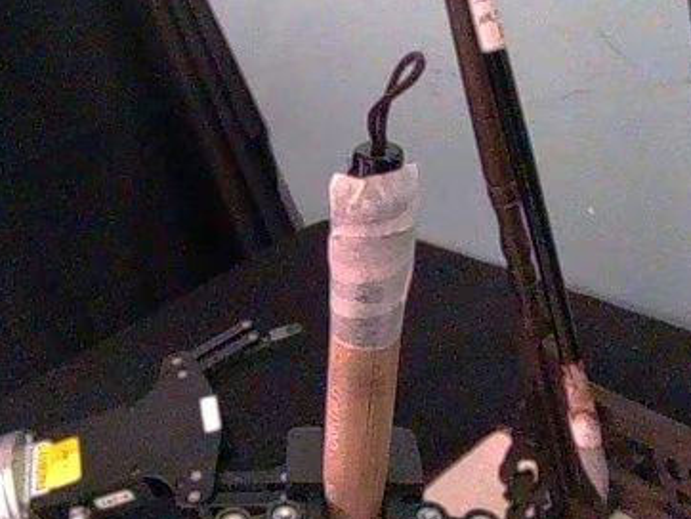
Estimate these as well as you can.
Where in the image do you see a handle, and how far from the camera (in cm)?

<359, 363>, 10.7 centimeters

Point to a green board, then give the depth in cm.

No green board in view, so I can't say.

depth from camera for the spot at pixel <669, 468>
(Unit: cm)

31.4 centimeters.

